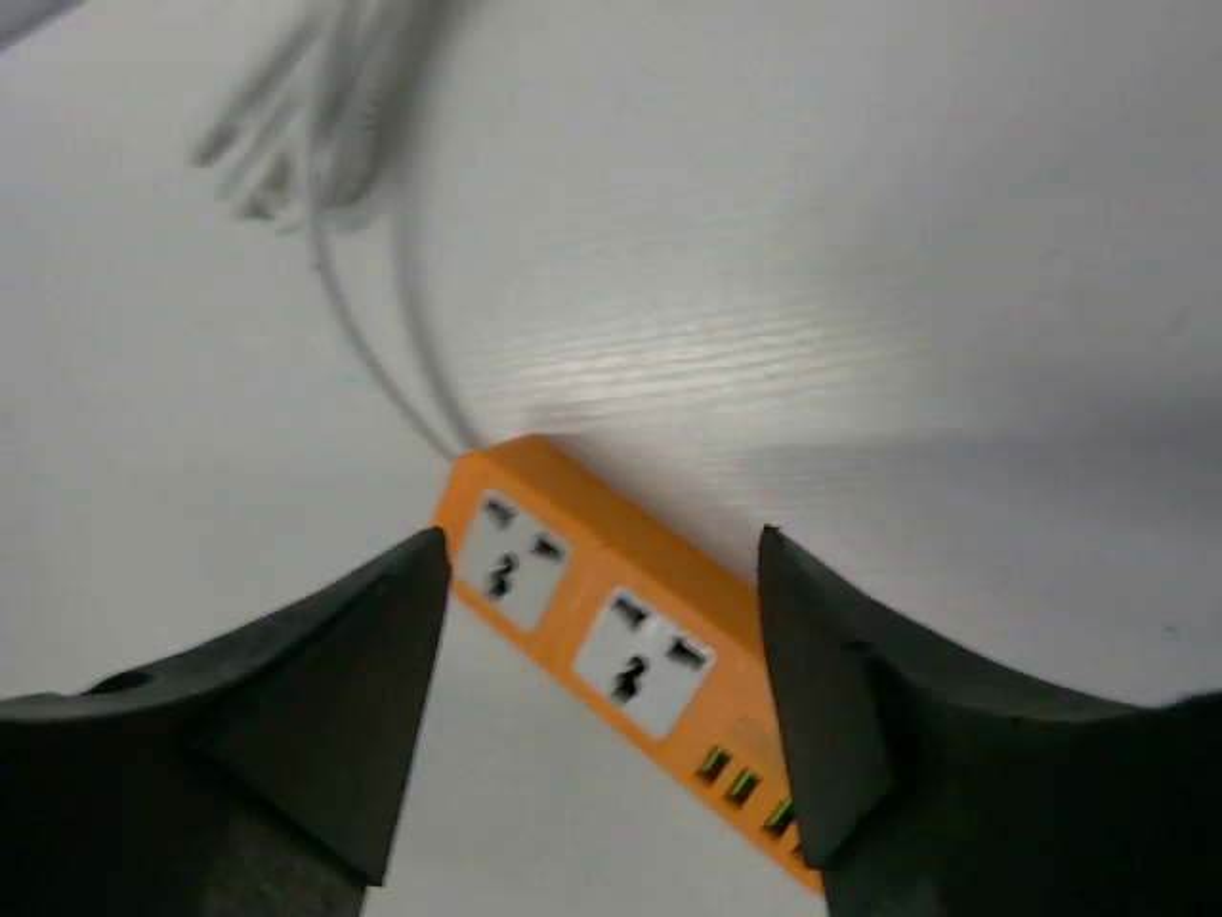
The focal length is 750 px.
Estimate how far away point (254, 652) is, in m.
0.085
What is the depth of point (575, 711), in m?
0.256
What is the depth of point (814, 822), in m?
0.101
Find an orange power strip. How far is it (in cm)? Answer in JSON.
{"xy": [646, 629], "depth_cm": 20.4}
